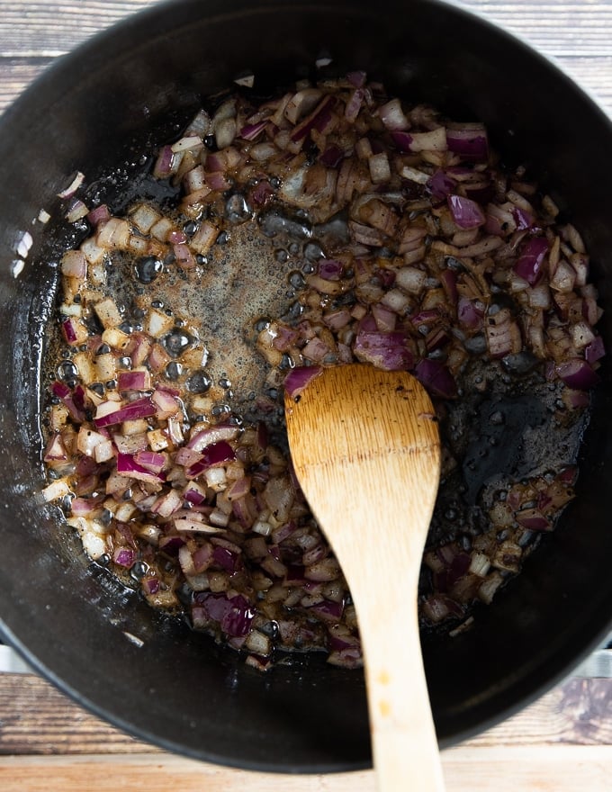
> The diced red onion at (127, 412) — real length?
2.5cm
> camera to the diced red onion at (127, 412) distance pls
44.7cm
